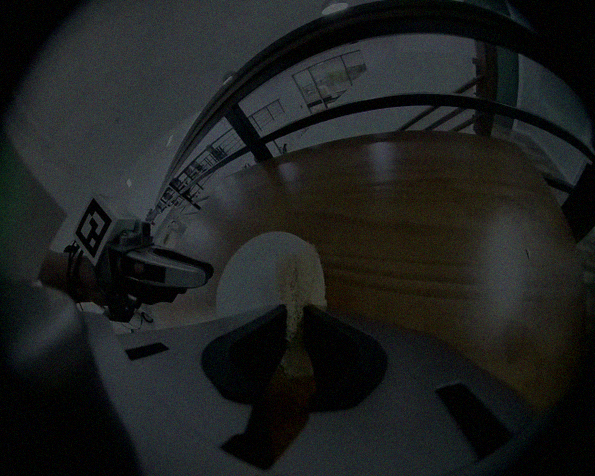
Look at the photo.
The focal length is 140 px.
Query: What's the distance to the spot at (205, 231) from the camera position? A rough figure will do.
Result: 38cm
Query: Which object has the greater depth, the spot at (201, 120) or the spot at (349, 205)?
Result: the spot at (201, 120)
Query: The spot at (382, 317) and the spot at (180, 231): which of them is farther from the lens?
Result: the spot at (180, 231)
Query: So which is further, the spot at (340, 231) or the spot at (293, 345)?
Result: the spot at (340, 231)
